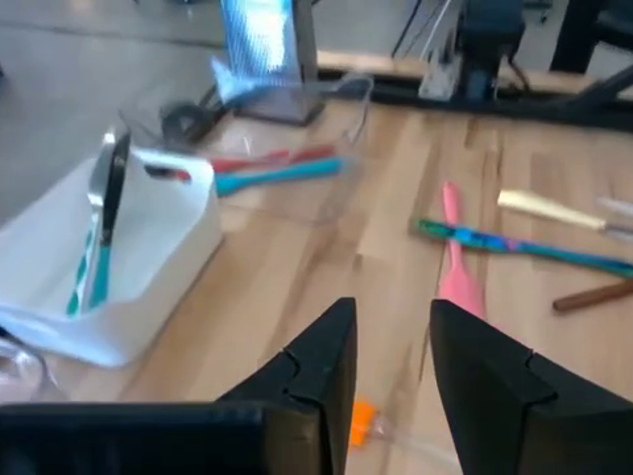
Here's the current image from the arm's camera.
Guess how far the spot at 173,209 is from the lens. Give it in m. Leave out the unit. 0.479
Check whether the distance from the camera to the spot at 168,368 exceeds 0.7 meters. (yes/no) No.
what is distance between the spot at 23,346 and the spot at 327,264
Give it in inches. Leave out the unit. 10.9
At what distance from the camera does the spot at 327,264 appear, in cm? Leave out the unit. 43.2
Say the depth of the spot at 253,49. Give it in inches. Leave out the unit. 23.2
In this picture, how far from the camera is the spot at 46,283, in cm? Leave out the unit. 41.3
